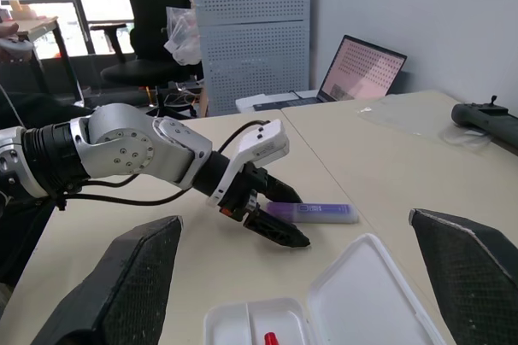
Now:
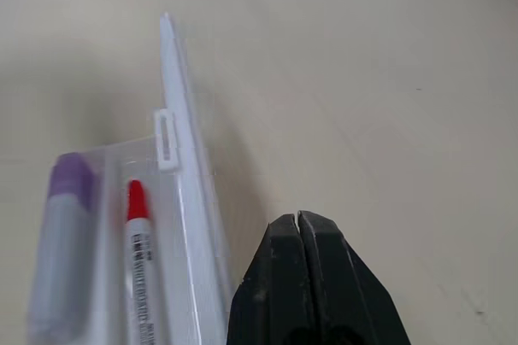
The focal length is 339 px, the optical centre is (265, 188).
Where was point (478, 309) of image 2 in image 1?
out of view
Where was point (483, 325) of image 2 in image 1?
out of view
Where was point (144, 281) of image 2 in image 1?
out of view
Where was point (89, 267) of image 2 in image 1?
out of view
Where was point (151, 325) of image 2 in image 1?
out of view
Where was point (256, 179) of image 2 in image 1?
hidden
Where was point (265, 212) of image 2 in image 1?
out of view
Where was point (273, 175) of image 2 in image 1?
hidden
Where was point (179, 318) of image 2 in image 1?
out of view
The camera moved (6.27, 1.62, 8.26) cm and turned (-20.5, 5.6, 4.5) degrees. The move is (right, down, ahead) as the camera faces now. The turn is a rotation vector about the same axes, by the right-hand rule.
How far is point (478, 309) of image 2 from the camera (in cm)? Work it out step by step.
Match in image 1: out of view, so can't triangulate
Estimated depth: about 18.8 cm
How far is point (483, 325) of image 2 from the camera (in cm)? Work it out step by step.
Match in image 1: out of view, so can't triangulate
Estimated depth: about 18.3 cm
